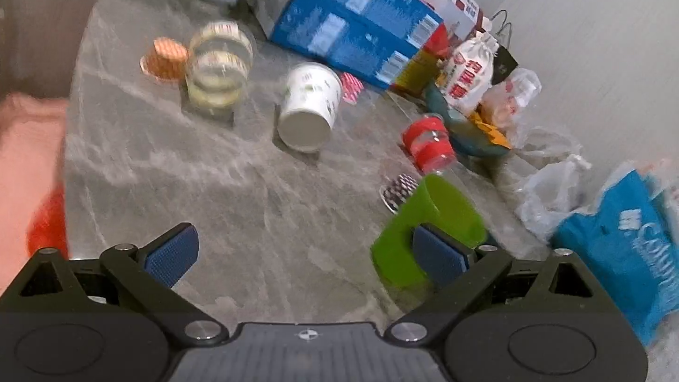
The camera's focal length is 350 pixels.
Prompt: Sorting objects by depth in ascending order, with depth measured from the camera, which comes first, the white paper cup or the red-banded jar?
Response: The white paper cup.

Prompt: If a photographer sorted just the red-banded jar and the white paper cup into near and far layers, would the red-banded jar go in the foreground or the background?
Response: The background.

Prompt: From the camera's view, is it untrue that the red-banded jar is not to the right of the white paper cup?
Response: Yes.

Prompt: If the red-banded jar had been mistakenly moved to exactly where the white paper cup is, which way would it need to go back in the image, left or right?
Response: Right.

